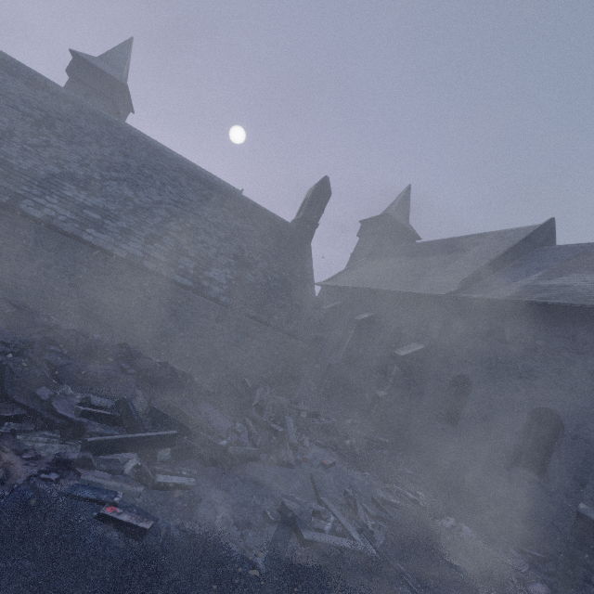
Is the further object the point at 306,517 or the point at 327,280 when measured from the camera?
the point at 327,280

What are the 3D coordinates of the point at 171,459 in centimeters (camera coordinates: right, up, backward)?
(-216, -279, -509)

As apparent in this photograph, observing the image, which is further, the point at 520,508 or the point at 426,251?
the point at 426,251

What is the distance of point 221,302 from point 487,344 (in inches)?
404

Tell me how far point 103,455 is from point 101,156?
13609 millimetres

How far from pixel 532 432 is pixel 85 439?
450 inches

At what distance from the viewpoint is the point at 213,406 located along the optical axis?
26.7 ft

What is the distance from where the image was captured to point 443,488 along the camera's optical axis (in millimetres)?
10109

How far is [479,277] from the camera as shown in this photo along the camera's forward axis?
13.5 meters

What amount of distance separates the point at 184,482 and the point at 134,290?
7988mm

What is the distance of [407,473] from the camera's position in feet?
35.2

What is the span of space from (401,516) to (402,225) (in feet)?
77.6

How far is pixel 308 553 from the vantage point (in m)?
4.33

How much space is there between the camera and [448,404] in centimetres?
1168

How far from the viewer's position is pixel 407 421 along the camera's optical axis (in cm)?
1263

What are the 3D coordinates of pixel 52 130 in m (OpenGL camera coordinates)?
(-10.36, 7.06, -12.58)

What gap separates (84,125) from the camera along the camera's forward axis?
14.1 metres

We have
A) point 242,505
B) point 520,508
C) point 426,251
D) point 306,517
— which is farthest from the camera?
point 426,251

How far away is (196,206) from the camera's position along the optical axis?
14.8 meters

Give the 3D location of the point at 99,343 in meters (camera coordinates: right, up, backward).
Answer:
(-5.06, -1.20, -7.61)

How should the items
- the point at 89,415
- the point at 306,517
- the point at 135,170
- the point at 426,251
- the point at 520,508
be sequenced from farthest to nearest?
the point at 426,251 → the point at 135,170 → the point at 520,508 → the point at 306,517 → the point at 89,415

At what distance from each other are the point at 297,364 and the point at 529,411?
810 centimetres

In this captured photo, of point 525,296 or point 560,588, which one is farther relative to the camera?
point 525,296
